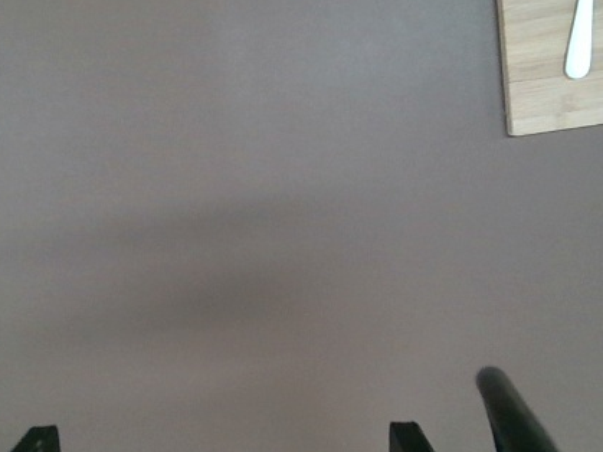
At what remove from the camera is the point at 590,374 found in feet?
2.15

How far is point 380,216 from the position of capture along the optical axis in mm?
626

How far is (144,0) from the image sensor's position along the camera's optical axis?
0.59 metres

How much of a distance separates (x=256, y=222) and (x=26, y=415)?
395 mm

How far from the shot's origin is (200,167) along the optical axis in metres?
0.62

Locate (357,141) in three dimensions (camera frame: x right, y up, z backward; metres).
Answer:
(0.060, 0.091, -0.611)

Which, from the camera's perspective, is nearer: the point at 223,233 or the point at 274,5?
the point at 274,5

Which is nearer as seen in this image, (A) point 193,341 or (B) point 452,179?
(B) point 452,179

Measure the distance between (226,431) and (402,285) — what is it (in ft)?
0.92

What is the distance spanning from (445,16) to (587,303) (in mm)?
350

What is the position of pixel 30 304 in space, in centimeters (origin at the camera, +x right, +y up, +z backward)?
(-33.1, -9.6, -65.8)

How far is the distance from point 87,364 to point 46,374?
2.22 inches

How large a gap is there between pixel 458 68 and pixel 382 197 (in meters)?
0.16

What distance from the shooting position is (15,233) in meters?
0.64

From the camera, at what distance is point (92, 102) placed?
608mm

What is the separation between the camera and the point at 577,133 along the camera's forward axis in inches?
23.73

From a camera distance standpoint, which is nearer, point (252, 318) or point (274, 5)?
point (274, 5)

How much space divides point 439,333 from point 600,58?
0.33 meters

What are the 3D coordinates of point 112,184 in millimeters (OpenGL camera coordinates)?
(-217, 47, -626)

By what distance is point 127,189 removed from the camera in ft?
2.06

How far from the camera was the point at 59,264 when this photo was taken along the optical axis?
0.65 m
